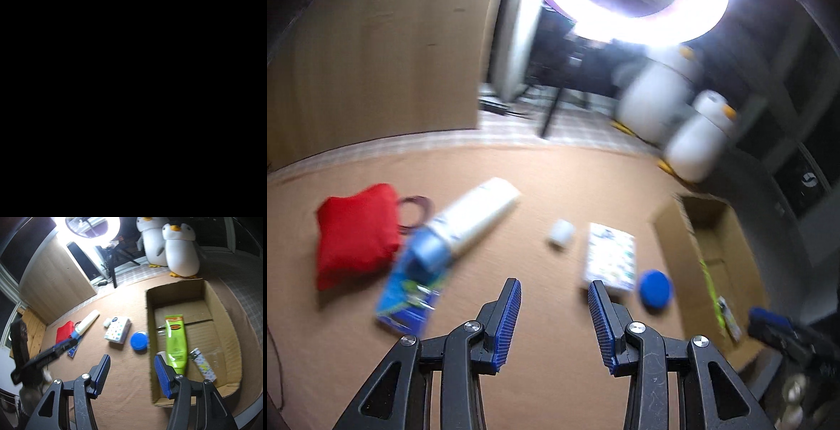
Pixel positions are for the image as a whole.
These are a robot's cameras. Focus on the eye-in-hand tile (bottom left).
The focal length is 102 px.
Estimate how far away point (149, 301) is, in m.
0.249
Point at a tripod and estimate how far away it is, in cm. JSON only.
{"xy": [111, 264], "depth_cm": 36.7}
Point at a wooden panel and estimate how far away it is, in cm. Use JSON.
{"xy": [54, 282], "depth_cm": 38.7}
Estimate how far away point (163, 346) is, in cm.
22.6
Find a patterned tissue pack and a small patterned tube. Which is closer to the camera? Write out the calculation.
Patterned tissue pack: pixel (117, 330), depth: about 27.1 cm
Small patterned tube: pixel (204, 367), depth: about 15.3 cm
Comparison: 15.3 < 27.1
Closer: small patterned tube
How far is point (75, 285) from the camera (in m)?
0.424
